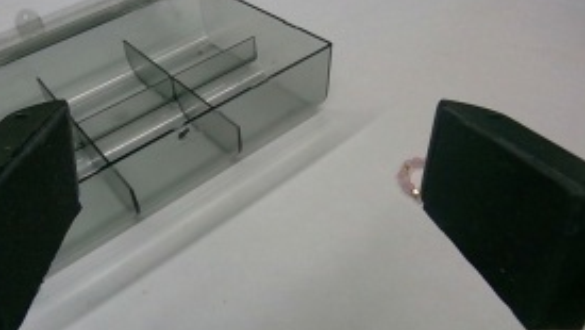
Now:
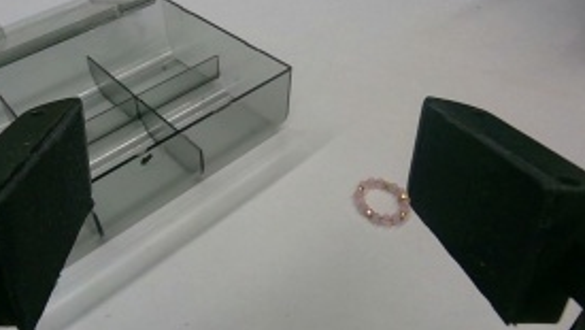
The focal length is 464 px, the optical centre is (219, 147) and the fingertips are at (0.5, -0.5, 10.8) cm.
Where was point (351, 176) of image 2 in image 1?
[396, 156]
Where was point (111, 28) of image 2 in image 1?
[147, 12]
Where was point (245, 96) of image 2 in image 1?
[284, 72]
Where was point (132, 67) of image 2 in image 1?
[170, 50]
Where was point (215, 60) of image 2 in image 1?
[252, 41]
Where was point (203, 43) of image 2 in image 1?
[240, 25]
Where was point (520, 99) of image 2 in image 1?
[575, 76]
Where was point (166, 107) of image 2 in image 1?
[204, 88]
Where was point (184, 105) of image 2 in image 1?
[221, 85]
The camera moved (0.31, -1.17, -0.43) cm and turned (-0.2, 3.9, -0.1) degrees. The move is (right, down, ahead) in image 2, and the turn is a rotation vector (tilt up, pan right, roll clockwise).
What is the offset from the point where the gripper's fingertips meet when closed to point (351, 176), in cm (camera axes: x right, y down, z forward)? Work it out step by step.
Match in image 1: (396, 156)
Lens distortion: small
With the camera's turn undone = (396, 156) rotated by (0.2, -3.9, 0.1) degrees = (361, 154)
Shift in y = 154 − 176 = -22 px
Pixels from centre = 154 − 147 = 7 px
Depth = (focal length × move down − pixels from centre × move ahead) / shift = (464 × (-1.17) − 7 × (-0.43)) / (-22) = (-542.88 − (-3.01)) / (-22) = -539.87 / (-22) = 24.5 cm
Right of the camera = (x − centre x) × depth / focal length = (351 − 219) × 24.5 / 464 = 7.0 cm
Down from the camera = (y − centre y) × depth / focal length = (176 − 147) × 24.5 / 464 = 1.5 cm
Offset = (right, down, depth) − fingertips = (7.0, 1.5, 24.5) − (0.5, -0.5, 10.8) = (6.5, 2.0, 13.7) cm
If I closed now, would that point be between the fingertips? no
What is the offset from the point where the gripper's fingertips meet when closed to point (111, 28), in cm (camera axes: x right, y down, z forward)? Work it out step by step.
Match in image 1: (147, 12)
Lens distortion: small
With the camera's turn undone = (147, 12) rotated by (0.2, -3.9, 0.1) degrees = (114, 8)
Shift in y = 8 − 28 = -20 px
Pixels from centre = 8 − 147 = -139 px
Depth = (focal length × move down − pixels from centre × move ahead) / shift = (464 × (-1.17) − (-139) × (-0.43)) / (-20) = (-542.88 − 59.77) / (-20) = -602.65 / (-20) = 30.1 cm
Right of the camera = (x − centre x) × depth / focal length = (111 − 219) × 30.1 / 464 = -7.0 cm
Down from the camera = (y − centre y) × depth / focal length = (28 − 147) × 30.1 / 464 = -7.7 cm
Offset = (right, down, depth) − fingertips = (-7.0, -7.7, 30.1) − (0.5, -0.5, 10.8) = (-7.5, -7.2, 19.3) cm
If I closed now, would that point be between the fingertips? no
